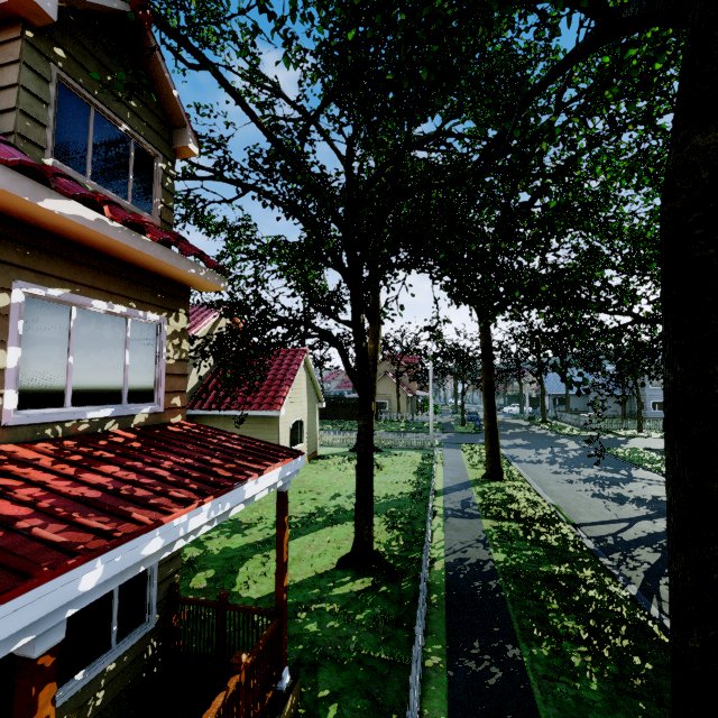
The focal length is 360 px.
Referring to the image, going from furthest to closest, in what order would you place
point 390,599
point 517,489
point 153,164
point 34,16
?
point 517,489, point 390,599, point 153,164, point 34,16

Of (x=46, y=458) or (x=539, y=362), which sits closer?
(x=46, y=458)

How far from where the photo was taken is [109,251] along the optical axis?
14.4 feet

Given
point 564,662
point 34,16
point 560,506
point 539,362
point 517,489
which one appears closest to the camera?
point 34,16

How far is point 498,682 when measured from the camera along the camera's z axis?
18.1ft

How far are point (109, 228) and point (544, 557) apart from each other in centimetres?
1181

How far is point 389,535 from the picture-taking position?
1076cm

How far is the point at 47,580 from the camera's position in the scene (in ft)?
6.04

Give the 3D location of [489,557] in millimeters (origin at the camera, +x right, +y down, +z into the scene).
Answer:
(3493, 5292, 9594)

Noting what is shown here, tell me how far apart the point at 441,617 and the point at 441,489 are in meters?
9.05

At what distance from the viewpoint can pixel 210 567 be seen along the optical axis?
8.91 metres

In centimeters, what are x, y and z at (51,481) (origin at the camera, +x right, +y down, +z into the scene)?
(-245, 98, 286)

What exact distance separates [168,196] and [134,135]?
0.84 meters

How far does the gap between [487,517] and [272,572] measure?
25.1ft

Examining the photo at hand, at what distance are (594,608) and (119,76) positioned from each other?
37.4 feet

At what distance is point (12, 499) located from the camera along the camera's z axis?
2477mm

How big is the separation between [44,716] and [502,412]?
6930cm

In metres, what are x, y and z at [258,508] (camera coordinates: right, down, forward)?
(-3.68, 5.49, 13.16)

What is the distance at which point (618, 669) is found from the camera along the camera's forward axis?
586cm

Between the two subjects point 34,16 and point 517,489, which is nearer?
point 34,16

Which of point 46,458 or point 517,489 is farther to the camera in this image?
point 517,489

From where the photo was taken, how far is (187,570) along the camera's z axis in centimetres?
875

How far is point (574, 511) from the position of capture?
13500 millimetres
